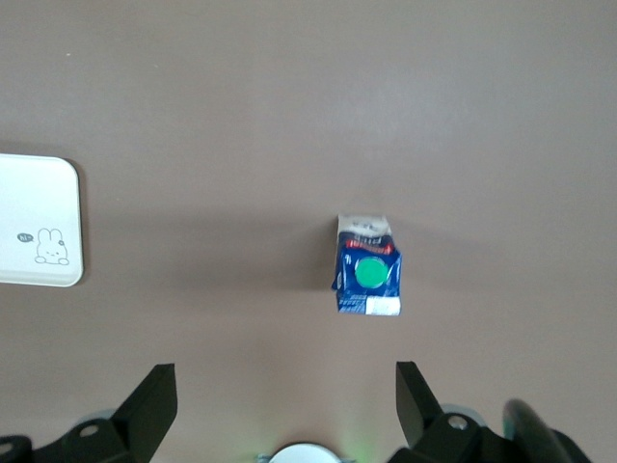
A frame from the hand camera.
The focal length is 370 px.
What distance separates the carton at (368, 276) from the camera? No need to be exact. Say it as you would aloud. forty-two centimetres
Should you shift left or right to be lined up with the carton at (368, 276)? right
